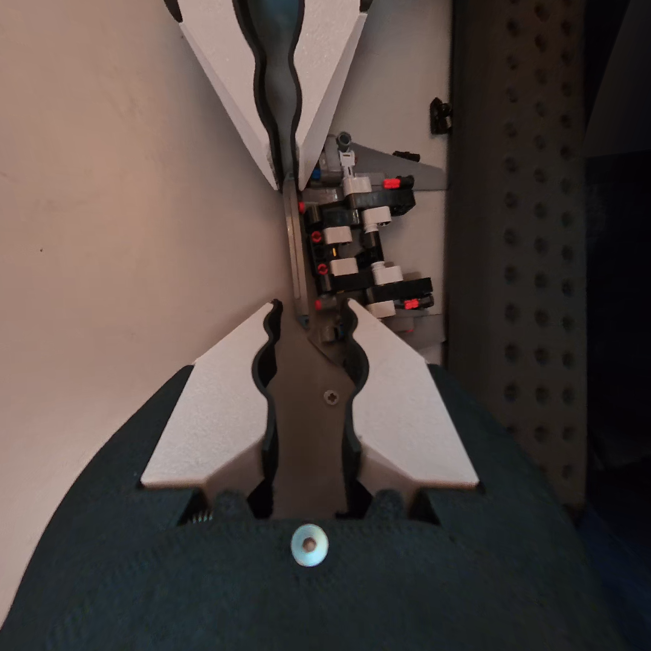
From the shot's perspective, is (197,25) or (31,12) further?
(31,12)

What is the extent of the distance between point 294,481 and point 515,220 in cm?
18.8

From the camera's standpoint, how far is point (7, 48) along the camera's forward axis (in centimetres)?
12.7

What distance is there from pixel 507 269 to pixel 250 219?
0.470ft

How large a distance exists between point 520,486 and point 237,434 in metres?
0.06

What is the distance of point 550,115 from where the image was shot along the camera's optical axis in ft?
0.65

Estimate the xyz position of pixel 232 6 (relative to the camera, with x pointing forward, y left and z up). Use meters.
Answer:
(0.101, 0.031, 0.103)

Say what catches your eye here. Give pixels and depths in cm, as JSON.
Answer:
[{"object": "lego model", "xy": [357, 243], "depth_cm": 17.0}, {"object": "dark perforated mat", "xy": [518, 246], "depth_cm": 18.0}]

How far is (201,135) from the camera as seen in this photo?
0.495 ft

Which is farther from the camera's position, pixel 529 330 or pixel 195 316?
pixel 529 330

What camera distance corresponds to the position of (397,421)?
7.5cm

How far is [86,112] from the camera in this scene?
0.14 meters

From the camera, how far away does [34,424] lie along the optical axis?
0.12 m

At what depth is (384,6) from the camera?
193mm

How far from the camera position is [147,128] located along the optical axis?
0.469 feet

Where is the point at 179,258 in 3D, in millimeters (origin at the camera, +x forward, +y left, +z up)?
(142, 70, 31)

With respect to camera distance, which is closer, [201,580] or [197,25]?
[201,580]

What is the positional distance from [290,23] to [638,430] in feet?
1.08
